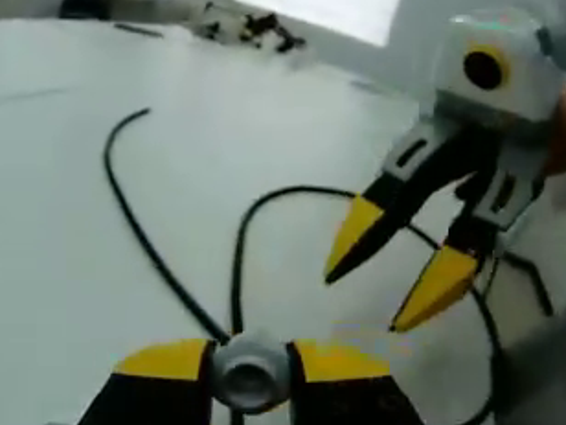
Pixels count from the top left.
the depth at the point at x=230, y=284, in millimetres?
Around 257 millimetres.
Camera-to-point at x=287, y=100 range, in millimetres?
Around 830 millimetres.
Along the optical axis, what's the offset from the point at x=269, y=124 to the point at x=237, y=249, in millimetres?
Around -331 millimetres.
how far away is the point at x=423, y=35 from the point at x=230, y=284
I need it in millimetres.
Around 2240 millimetres.
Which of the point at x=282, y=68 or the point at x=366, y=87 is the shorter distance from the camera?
The point at x=282, y=68.
